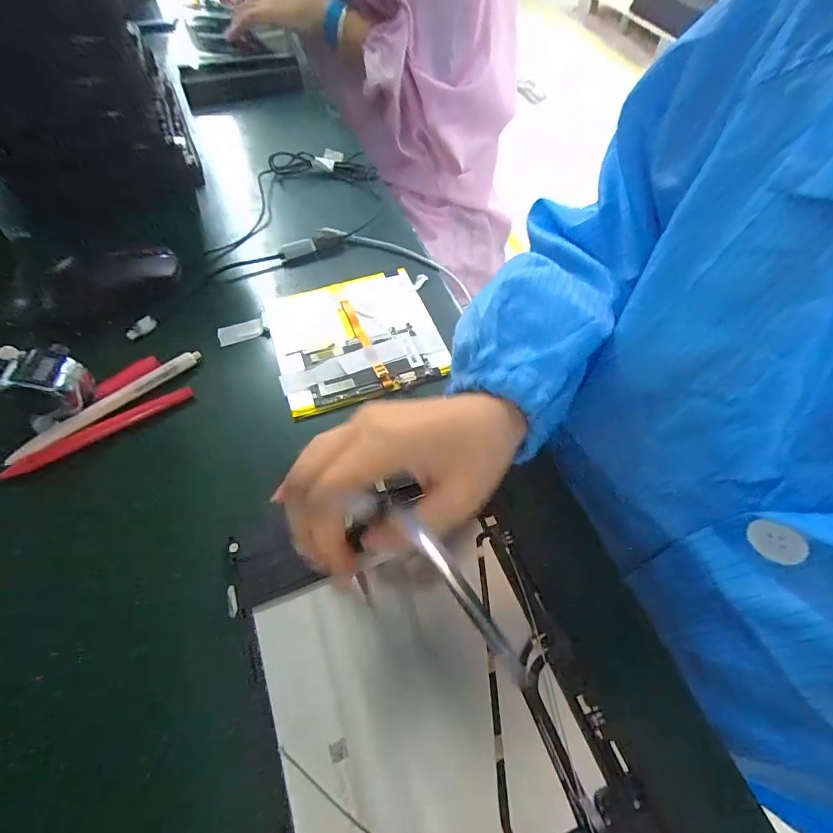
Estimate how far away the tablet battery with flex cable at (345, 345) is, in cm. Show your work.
Endpoints: (277, 365), (433, 320)
Physical size ≈ 13.3 cm
Size in the image = sqrt((433 - 277)^2 + (365 - 320)^2) = 162 px
Focal length ≈ 440 px
Depth = focal length * physical size / size in the image = 440 * 13.3 / 162 = 36.1 cm
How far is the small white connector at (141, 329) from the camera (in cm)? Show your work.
Endpoints: (126, 337), (156, 319)
Physical size ≈ 2.9 cm
Size in the image = sqrt((156 - 126)^2 + (337 - 319)^2) = 35 px
Depth = focal length * physical size / size in the image = 440 * 2.9 / 35 = 36.5 cm
